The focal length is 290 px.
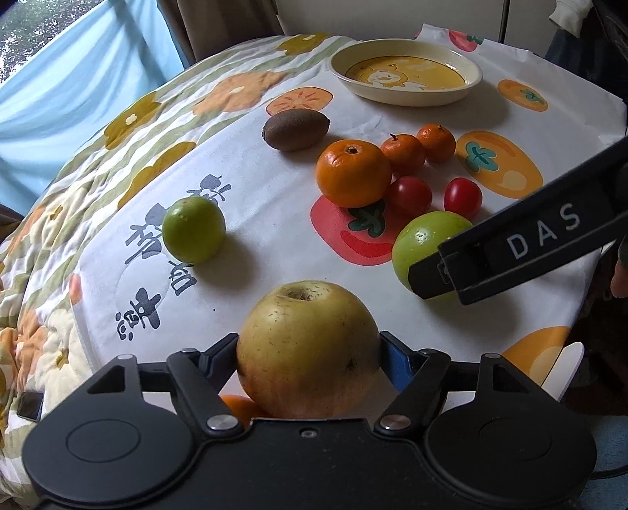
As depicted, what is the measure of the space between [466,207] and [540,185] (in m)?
0.109

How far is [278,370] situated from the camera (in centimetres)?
10.7

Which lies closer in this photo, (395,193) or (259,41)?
(395,193)

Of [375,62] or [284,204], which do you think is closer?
[284,204]

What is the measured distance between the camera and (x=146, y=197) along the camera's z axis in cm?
29.6

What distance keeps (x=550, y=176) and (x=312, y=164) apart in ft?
0.799

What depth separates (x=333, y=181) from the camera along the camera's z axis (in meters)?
0.200

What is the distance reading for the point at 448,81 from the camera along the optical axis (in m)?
0.291

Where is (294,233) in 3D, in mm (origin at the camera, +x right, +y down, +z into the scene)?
(-11, -30, 227)

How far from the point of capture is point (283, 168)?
265 millimetres

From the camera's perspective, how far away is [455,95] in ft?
0.795

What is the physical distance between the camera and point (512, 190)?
206mm

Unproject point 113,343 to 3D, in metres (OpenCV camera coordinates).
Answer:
(-0.173, 0.062, 0.211)

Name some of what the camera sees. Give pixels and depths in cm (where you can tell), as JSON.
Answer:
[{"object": "big yellow apple", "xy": [308, 349], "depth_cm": 10.7}, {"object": "orange", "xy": [240, 408]}]

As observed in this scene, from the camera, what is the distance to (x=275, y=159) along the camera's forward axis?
274 mm

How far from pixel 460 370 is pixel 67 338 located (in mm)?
706

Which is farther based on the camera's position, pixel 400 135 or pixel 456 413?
pixel 400 135

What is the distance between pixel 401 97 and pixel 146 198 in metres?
0.302
